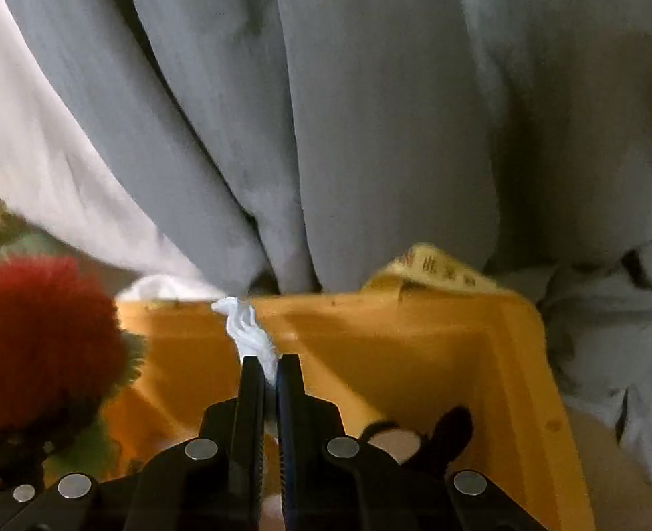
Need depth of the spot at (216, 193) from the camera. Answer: 281 mm
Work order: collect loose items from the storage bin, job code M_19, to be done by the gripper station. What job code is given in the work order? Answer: M_19
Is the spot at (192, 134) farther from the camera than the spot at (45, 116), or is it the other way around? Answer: the spot at (45, 116)
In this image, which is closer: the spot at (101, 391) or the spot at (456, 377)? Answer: the spot at (101, 391)
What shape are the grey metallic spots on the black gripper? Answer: round, like discs
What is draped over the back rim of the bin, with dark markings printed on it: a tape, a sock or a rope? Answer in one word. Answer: tape
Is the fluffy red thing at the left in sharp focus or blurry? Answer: somewhat blurry
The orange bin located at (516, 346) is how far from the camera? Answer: 186 mm
